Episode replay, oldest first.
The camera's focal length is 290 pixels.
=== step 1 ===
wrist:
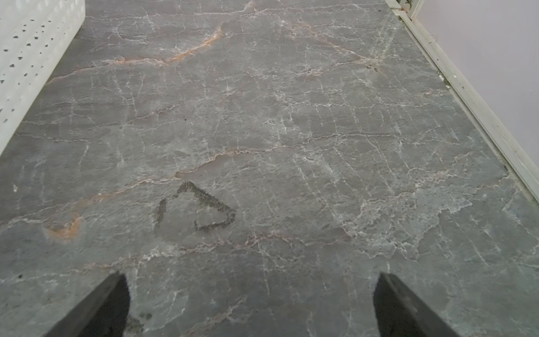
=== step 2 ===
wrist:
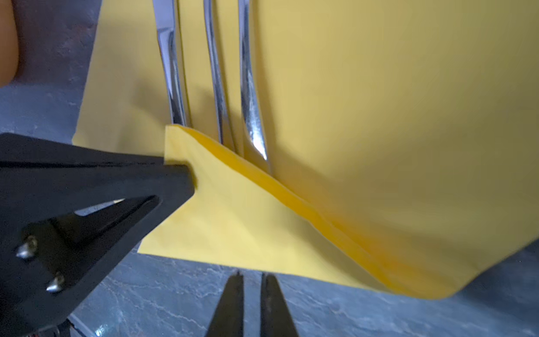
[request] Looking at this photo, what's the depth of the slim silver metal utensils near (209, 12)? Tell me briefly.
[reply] Somewhere near 113 mm.
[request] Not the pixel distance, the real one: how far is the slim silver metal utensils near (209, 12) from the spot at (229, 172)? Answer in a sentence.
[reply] It's about 64 mm.
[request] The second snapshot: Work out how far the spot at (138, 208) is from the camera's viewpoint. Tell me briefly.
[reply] 133 mm or so.
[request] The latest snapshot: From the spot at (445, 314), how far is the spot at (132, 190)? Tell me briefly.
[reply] 121 mm or so.
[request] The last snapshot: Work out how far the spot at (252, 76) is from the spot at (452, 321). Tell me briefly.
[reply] 106 mm or so.
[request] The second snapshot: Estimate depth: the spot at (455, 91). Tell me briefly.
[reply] Roughly 87 mm from the viewpoint.
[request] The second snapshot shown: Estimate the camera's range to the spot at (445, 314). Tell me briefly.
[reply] Approximately 112 mm.
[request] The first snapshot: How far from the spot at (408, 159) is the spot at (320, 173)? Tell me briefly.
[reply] About 72 mm, straight-line.
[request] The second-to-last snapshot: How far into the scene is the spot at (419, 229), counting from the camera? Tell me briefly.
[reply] Roughly 199 mm from the viewpoint.
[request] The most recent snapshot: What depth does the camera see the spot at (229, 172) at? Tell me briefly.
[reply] Depth: 121 mm.
